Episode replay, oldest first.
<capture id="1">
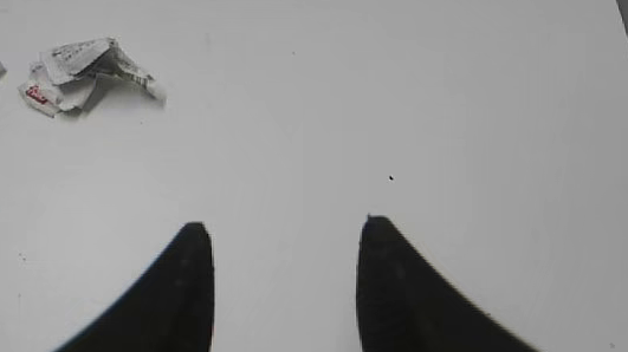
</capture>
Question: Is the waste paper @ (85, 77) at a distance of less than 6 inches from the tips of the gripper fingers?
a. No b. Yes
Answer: a

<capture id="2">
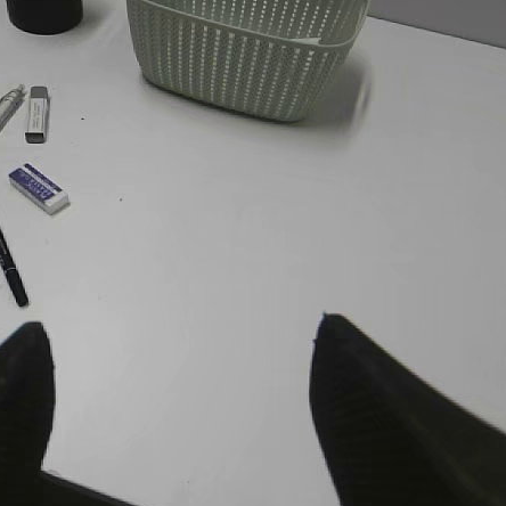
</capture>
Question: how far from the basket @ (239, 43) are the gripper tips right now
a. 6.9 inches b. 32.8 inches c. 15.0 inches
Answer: c

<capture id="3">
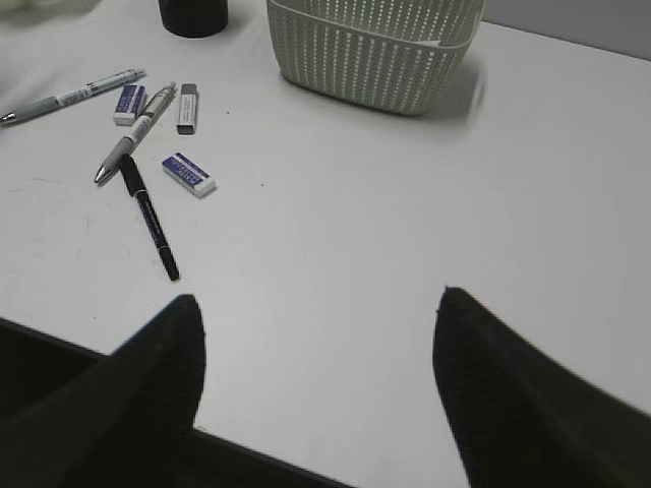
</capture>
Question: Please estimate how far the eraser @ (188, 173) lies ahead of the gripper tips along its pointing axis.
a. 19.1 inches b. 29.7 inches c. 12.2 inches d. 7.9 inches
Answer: c

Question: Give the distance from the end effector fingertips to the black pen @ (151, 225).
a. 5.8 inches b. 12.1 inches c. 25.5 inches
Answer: b

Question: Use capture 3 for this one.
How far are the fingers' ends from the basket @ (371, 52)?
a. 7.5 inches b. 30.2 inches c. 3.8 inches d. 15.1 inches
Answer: d

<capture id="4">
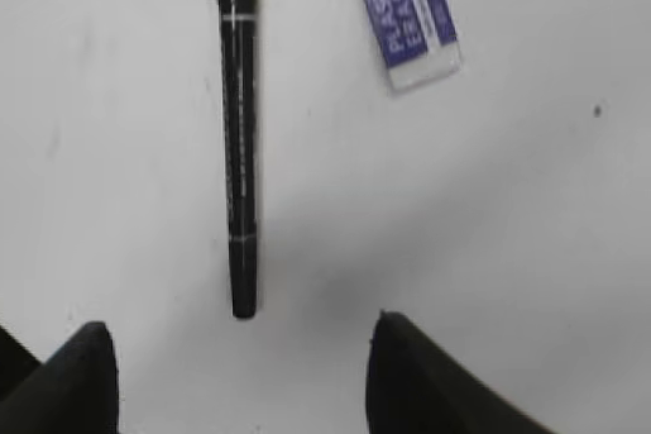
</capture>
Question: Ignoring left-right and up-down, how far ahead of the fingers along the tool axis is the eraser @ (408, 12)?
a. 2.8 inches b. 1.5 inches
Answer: a

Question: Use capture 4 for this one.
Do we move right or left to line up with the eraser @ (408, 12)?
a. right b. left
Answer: a

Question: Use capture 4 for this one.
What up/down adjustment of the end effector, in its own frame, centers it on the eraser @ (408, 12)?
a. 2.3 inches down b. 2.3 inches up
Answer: b

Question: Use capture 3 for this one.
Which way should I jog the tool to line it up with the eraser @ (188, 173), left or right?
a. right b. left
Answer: b

